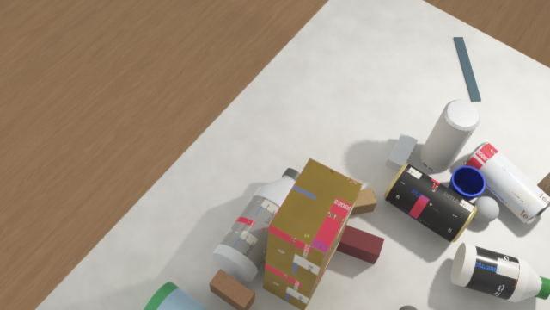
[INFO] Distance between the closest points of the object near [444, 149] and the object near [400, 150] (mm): 12
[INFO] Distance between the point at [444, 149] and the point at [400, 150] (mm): 77
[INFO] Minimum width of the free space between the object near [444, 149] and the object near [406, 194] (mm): 35
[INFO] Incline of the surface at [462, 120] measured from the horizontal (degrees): 0
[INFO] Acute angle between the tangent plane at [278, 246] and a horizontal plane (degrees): 90
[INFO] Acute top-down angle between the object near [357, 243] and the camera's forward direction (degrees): 74
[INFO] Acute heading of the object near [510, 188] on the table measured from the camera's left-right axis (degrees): 51
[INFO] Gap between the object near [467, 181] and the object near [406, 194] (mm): 5
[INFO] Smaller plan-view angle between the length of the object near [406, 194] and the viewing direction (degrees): 59
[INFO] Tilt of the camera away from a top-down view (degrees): 29
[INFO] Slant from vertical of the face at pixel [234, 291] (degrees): 90
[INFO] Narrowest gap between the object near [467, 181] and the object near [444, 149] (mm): 16
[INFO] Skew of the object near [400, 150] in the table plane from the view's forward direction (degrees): 24
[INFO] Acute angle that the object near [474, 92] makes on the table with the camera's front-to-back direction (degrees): 9
